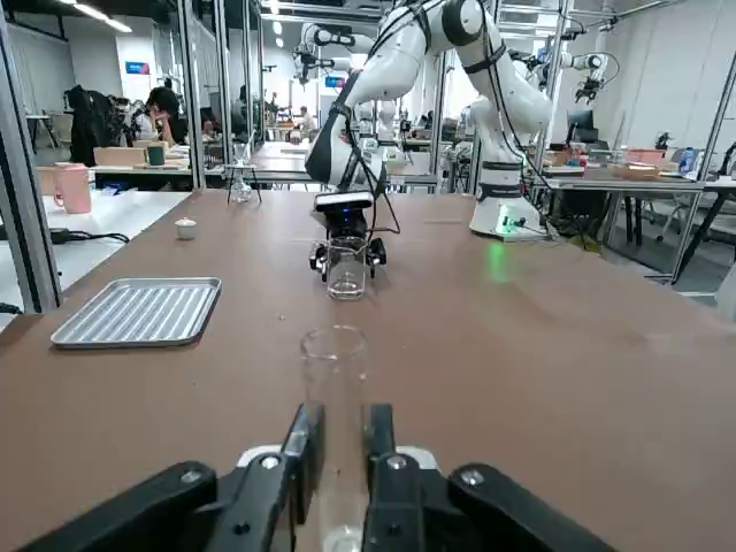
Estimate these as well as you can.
### Distance of the point at (489, 380) from the lens?
0.582 meters or so.

### What's the depth of the point at (199, 428) in this frame?
Approximately 0.470 meters.

### Is the point at (401, 32) at less than 0.6 meters from the camera?
No

